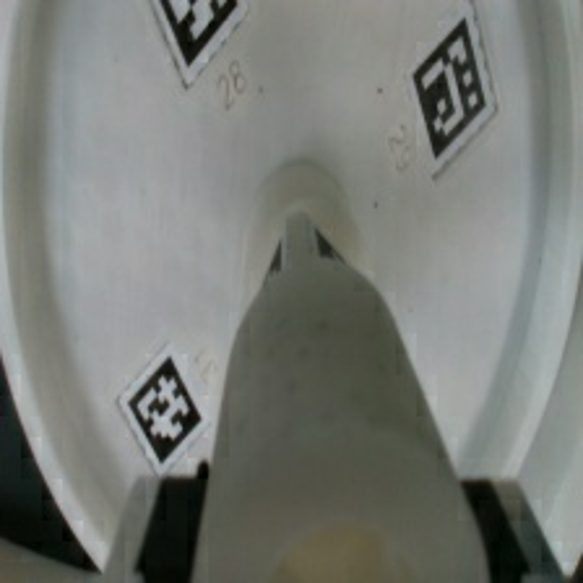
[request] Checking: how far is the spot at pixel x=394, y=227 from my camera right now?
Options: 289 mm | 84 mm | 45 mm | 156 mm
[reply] 156 mm
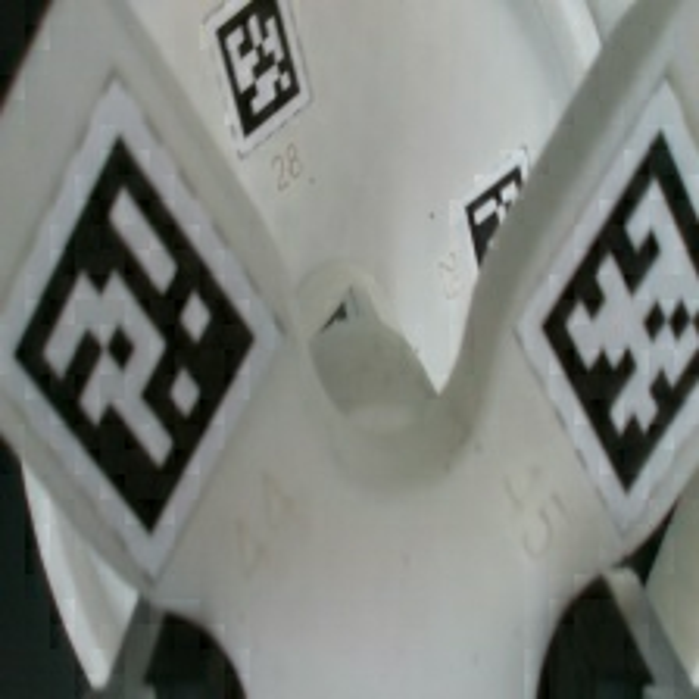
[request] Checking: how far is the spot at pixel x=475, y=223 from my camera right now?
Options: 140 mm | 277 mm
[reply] 140 mm
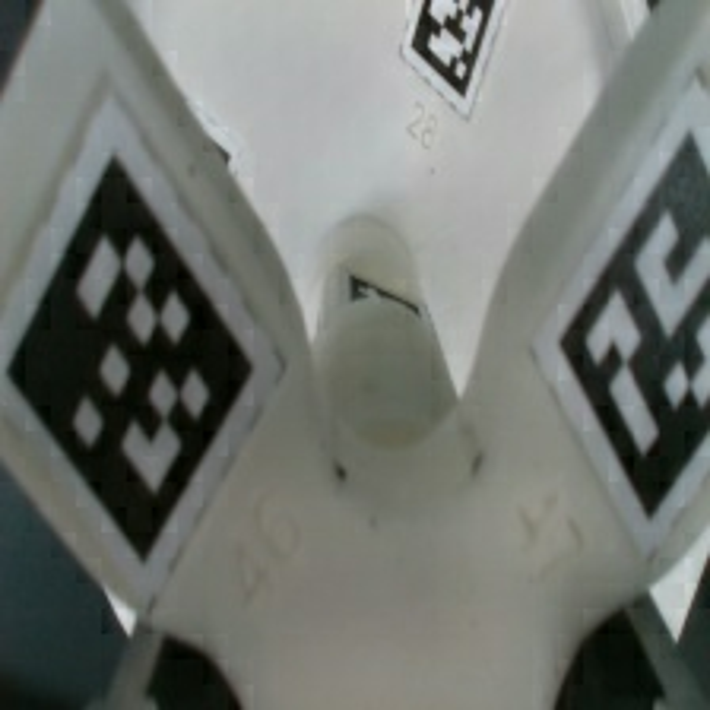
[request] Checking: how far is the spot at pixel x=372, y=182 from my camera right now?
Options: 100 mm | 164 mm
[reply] 164 mm
